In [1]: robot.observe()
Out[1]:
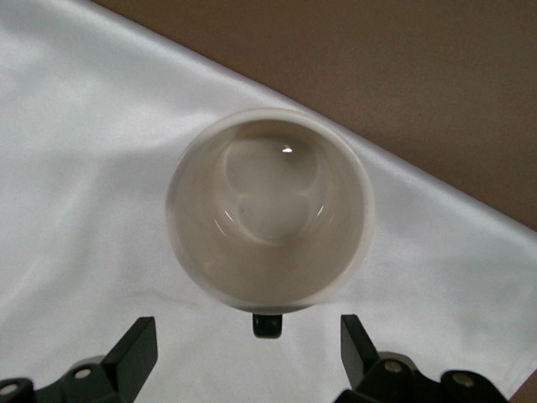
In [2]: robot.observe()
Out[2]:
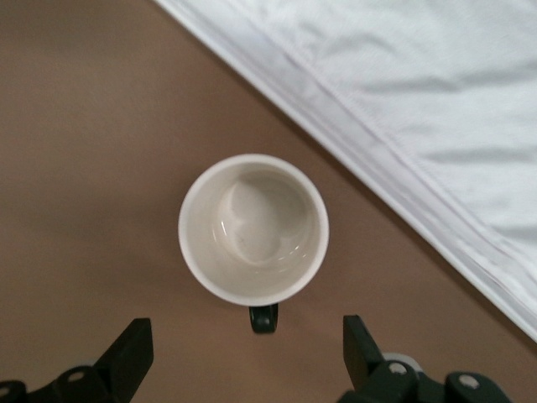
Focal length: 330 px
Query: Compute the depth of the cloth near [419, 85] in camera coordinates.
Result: Approx. 271 mm
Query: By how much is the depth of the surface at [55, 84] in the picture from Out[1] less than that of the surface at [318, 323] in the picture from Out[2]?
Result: 59 mm
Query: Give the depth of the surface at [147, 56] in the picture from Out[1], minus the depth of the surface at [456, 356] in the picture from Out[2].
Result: -55 mm
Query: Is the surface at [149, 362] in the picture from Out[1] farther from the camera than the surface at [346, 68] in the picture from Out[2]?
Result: No
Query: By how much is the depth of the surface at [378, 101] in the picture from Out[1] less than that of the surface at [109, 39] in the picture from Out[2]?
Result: 78 mm
